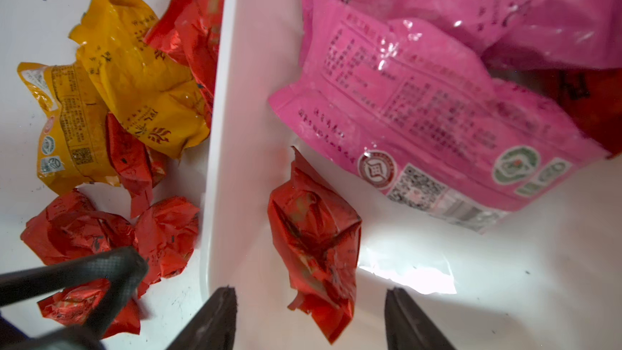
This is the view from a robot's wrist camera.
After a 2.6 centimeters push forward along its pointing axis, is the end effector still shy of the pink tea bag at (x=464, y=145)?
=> No.
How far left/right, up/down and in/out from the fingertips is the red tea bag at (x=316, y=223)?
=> Relative to the jaws and in their own frame, the red tea bag at (x=316, y=223) is 0.1 centimeters left, 0.6 centimeters up and 3.8 centimeters forward.
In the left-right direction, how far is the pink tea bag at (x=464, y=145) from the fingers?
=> Compared with the fingertips, the pink tea bag at (x=464, y=145) sits off to the side by 5.0 centimeters right.
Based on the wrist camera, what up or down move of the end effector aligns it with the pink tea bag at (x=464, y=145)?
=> In gripper coordinates, the vertical delta from the gripper's pointing axis to the pink tea bag at (x=464, y=145) is 5.7 centimeters up.
